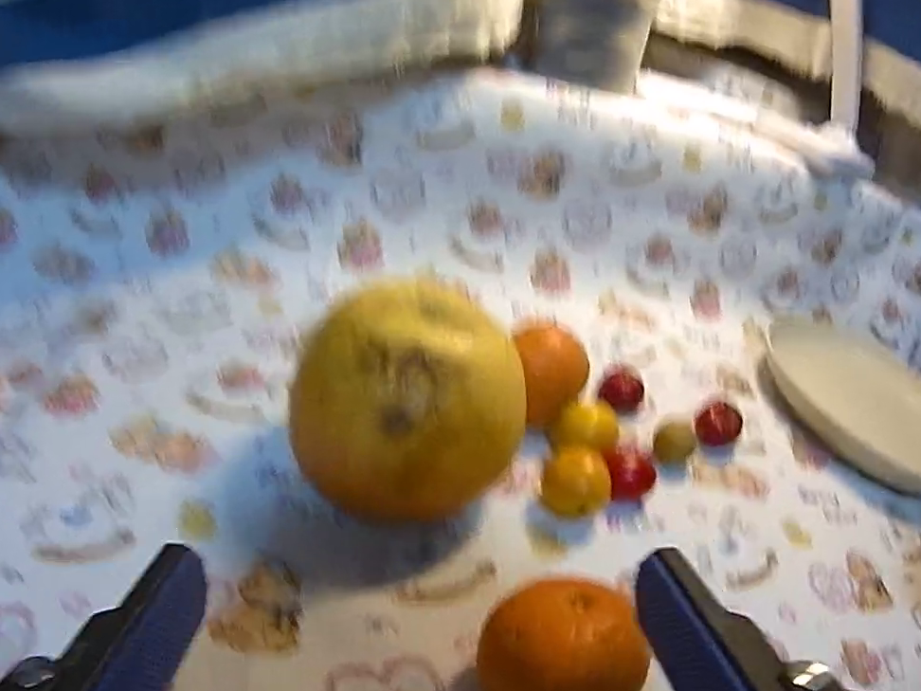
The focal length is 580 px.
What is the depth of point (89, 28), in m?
0.24
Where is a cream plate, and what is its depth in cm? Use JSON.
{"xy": [870, 415], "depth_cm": 32.1}
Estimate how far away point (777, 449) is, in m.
0.28
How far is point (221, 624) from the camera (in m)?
0.17
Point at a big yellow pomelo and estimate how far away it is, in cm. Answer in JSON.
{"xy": [408, 403], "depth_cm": 17.5}
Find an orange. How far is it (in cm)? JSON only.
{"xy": [562, 654], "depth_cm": 13.1}
